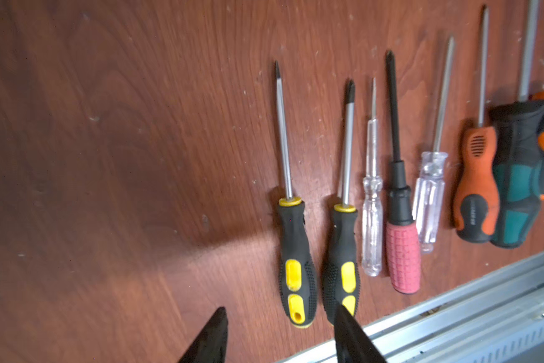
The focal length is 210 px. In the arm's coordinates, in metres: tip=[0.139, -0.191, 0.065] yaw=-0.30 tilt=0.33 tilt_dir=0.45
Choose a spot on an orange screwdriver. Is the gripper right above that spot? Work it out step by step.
Orange screwdriver: pixel (476, 205)
Going straight down, the gripper lands at: (264, 246)
Gap right in the image ≈ 0.159 m
Gap up in the image ≈ 0.023 m
Image right, in the arm's axes = (cos(yaw), sin(yaw)) = (cos(-0.30), sin(-0.30)) = (0.955, -0.296)
Image up, in the arm's axes = (-sin(yaw), cos(yaw)) = (0.296, 0.955)
Move = gap right × image right + gap up × image up = 0.159 × (0.955, -0.296) + 0.023 × (0.296, 0.955) = (0.159, -0.025) m
Target = tip + move = (0.139, -0.191) + (0.159, -0.025) = (0.298, -0.216) m
Distance to move = √(0.159² + (-0.025)²) = 0.161 m
Lined up (within 0.02 m)? 0.161 ≥ 0.02, so no
